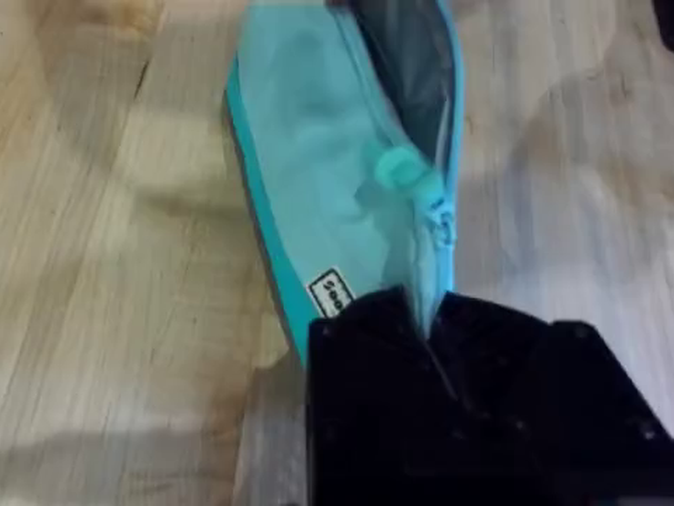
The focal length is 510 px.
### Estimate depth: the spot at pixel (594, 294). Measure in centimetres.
31.7 cm

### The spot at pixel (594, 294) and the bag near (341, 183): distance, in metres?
0.194 m

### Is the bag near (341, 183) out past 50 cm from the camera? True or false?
false

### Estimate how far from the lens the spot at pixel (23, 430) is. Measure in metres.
0.210 m

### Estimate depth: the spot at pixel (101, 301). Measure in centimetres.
24.0 cm

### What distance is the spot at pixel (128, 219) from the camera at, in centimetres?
26.0 cm

